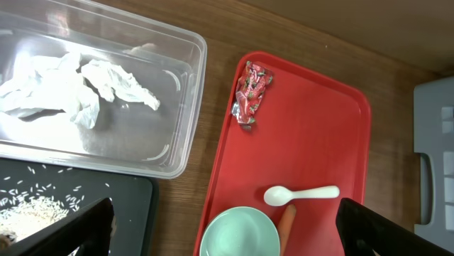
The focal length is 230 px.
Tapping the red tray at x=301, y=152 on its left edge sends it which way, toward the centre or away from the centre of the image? away from the centre
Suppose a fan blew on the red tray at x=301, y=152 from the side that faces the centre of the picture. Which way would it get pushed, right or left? right
